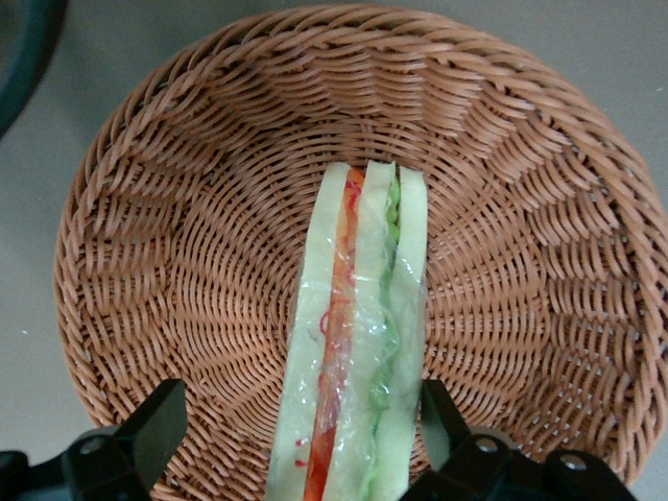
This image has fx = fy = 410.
Find the left/right offset of the basket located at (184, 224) relative to the tips of the gripper. Use a full sentence. -> The horizontal offset in the image from the tool tip to the basket is 0.075 meters to the left.
Compute the up-down displacement of the basket from the gripper's pointing axis in the gripper frame. Use a full sentence. -> Viewed through the wrist-mounted camera, the basket is displaced vertically from the gripper's boresight by 0.058 meters up.
Estimate how much forward motion is left before the fingertips come level with the basket. Use a full sentence. -> Ignoring sideways offset, the basket is ahead of the fingertips along the gripper's axis by 0.079 meters.
